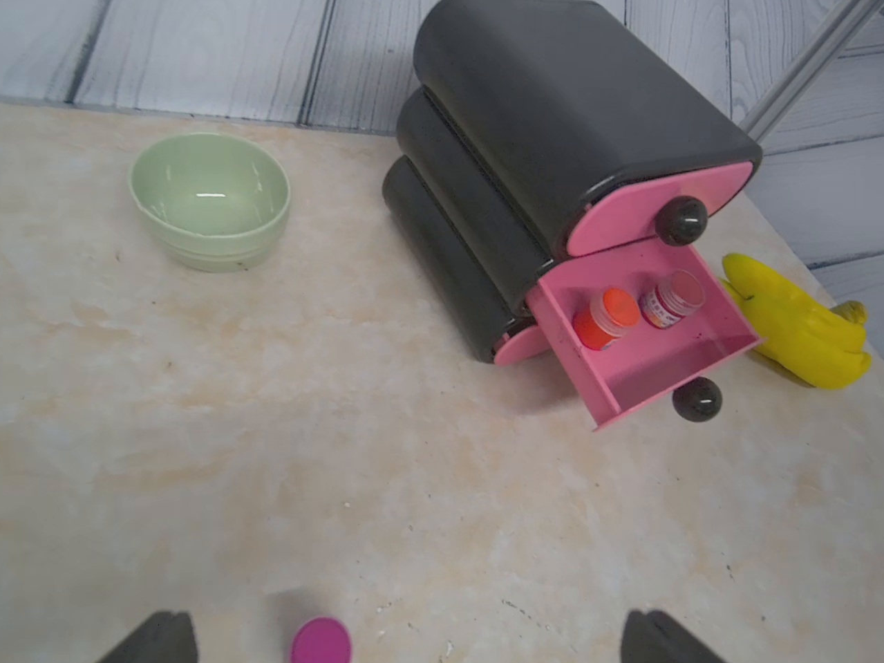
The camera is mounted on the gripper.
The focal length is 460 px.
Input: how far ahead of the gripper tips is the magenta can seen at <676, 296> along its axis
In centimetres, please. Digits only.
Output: 25.7
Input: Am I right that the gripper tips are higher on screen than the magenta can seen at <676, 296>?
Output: no
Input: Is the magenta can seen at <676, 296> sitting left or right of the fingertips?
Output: right
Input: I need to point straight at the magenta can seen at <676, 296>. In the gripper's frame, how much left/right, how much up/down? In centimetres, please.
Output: right: 20.7, down: 2.8
